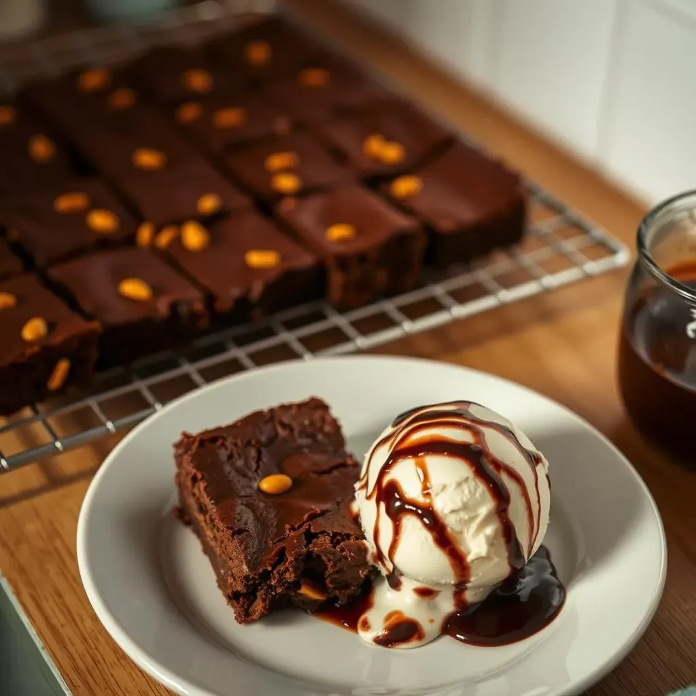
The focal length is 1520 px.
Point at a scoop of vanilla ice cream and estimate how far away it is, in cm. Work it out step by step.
Pixel: (453, 497)
Endpoints: (363, 467), (545, 529)
Size in the image = sqrt((545 - 363)**2 + (529 - 467)**2) = 192 px
True size ~ 6.0 cm
Distance = focal length * true size / size in the image = 1520 * 6.0 / 192 = 47.5 cm
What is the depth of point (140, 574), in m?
0.48
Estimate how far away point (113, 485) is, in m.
0.51
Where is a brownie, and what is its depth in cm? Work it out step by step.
Pixel: (281, 523)
Endpoints: (240, 419), (312, 609)
Size in the image = sqrt((312 - 240)**2 + (609 - 419)**2) = 203 px
True size ~ 6.6 cm
Distance = focal length * true size / size in the image = 1520 * 6.6 / 203 = 49.4 cm
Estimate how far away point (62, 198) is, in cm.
63.3
